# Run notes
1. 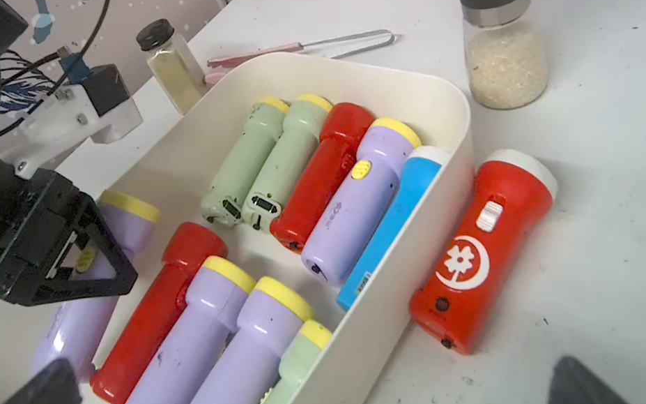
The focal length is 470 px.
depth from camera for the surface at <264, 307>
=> 30.2cm or so.
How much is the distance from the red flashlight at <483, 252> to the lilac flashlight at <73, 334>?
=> My estimate is 28.0cm.
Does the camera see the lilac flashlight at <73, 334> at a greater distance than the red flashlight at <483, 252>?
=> yes
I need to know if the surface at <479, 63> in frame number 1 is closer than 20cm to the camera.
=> no
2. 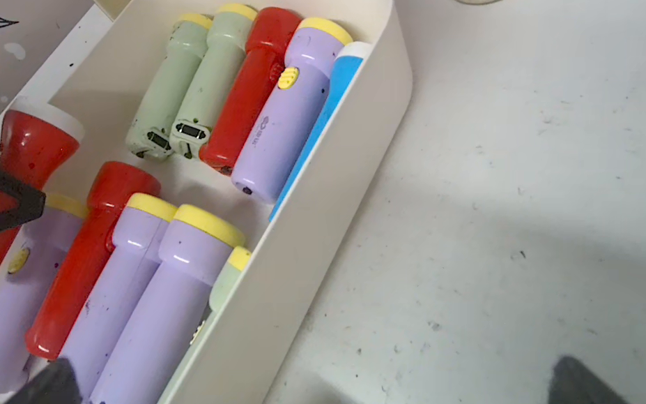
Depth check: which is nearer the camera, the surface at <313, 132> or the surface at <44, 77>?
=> It's the surface at <313, 132>.
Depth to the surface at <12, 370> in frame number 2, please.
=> It's roughly 31.6cm from the lens.
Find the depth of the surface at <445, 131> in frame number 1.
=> Its depth is about 34.3cm.
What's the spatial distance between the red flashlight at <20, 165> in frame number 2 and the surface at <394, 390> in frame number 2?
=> About 25.0cm apart.
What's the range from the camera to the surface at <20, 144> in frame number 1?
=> 29.0cm, roughly.
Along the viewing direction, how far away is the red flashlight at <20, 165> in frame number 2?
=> 29.0cm from the camera.
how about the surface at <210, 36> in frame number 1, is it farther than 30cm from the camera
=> yes
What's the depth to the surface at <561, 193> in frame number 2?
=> Depth: 24.5cm.
